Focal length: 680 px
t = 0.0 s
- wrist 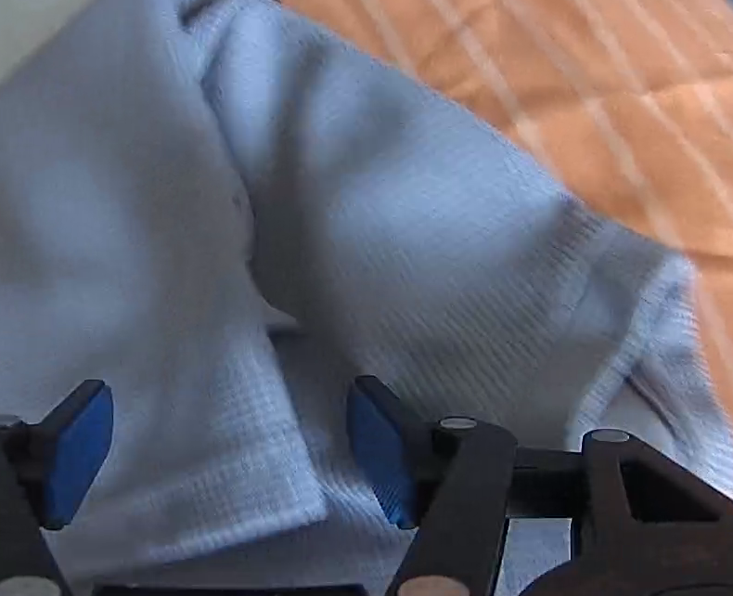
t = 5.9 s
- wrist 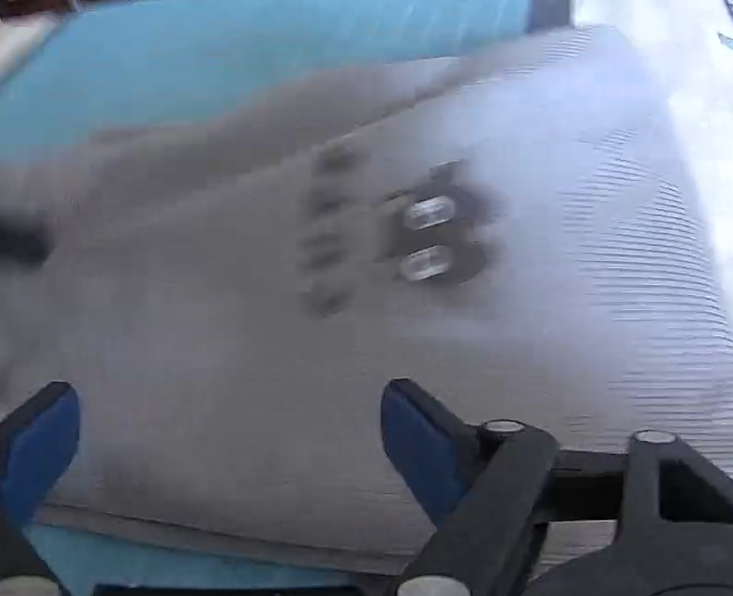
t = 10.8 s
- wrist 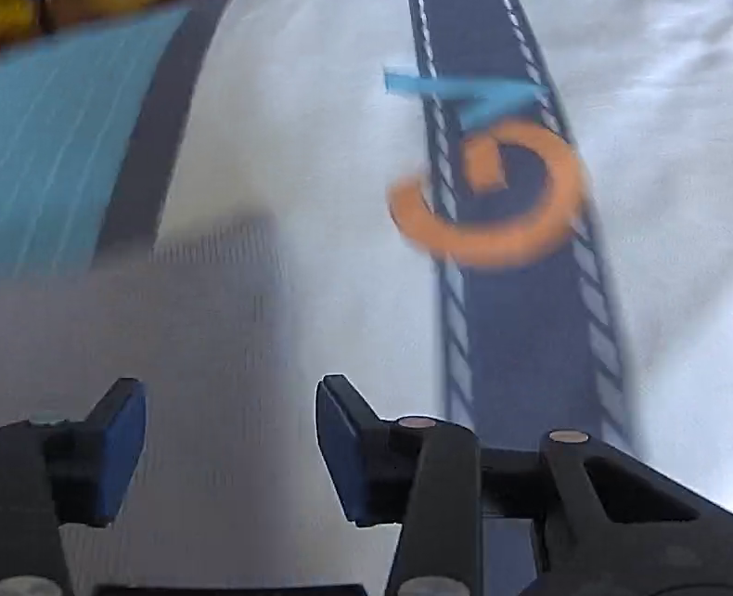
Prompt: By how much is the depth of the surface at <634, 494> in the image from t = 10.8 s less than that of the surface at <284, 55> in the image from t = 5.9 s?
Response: 395 mm

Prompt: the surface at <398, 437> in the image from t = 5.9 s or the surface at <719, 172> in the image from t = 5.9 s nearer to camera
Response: the surface at <398, 437> in the image from t = 5.9 s

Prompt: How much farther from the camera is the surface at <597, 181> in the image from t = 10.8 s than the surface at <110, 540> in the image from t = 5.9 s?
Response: 61 mm

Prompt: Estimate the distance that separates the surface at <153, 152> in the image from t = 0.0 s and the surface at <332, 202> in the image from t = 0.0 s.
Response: 59 mm

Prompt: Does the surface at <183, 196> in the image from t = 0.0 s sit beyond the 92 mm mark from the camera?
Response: yes

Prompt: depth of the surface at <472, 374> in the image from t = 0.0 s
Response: 161 mm

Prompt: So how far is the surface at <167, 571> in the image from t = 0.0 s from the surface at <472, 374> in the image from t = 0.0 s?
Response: 91 mm

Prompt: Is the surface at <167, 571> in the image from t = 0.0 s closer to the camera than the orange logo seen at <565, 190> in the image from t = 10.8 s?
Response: yes

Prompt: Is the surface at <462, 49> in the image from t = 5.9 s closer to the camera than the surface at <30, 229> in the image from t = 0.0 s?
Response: no

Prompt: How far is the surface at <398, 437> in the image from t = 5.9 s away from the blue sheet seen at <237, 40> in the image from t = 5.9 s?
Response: 468 mm

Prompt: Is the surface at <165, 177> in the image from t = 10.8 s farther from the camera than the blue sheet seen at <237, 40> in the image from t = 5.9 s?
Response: no

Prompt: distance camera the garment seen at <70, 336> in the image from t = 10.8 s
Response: 278 mm

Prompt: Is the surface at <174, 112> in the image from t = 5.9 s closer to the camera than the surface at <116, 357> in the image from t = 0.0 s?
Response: no

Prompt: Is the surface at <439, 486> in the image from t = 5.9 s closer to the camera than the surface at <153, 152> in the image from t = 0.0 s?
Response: yes

